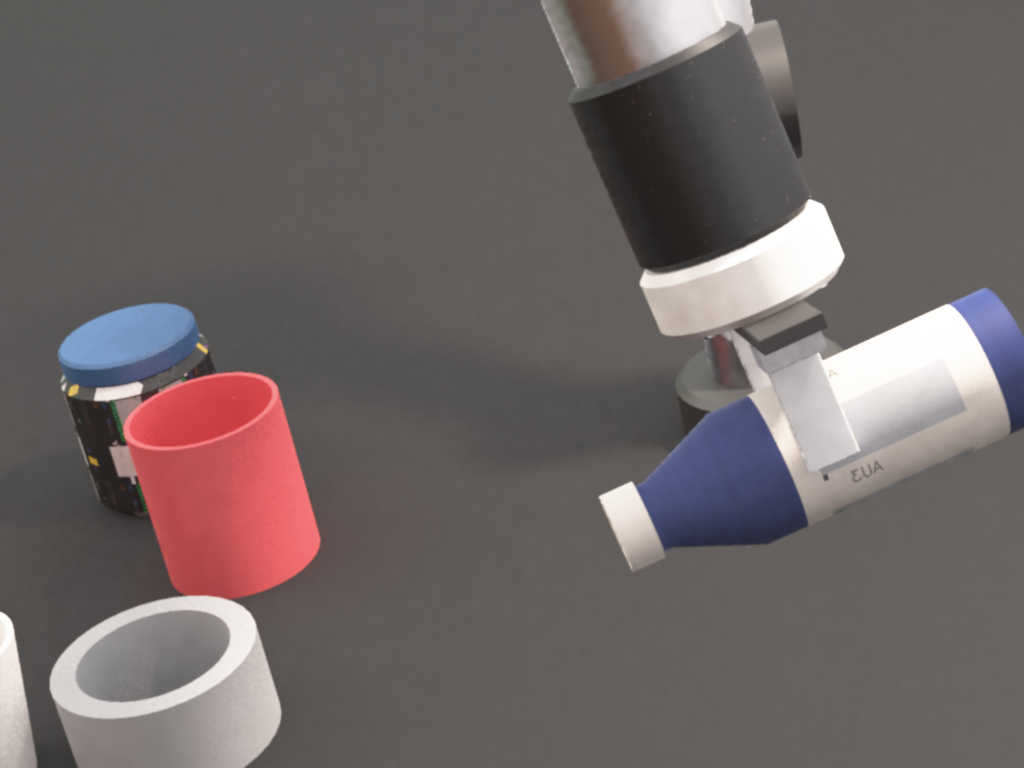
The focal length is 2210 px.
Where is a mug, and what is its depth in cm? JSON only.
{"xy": [223, 485], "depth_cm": 115.5}
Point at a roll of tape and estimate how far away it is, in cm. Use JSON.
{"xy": [161, 664], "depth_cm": 110.2}
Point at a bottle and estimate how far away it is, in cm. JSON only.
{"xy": [891, 416], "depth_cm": 77.8}
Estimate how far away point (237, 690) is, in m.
1.031
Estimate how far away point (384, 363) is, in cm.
141.1
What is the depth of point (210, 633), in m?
1.088
